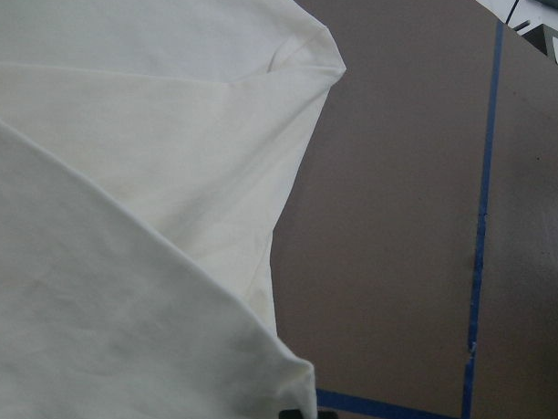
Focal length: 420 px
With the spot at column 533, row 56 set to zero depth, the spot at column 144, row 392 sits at -0.263 m.
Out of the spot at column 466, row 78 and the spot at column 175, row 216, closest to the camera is the spot at column 175, row 216.
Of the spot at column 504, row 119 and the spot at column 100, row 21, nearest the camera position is the spot at column 100, row 21.
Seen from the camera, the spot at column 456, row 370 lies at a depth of 0.332 m.
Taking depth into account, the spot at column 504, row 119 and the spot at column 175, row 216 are 0.350 m apart.
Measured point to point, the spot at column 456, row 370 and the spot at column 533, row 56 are 0.364 m apart.
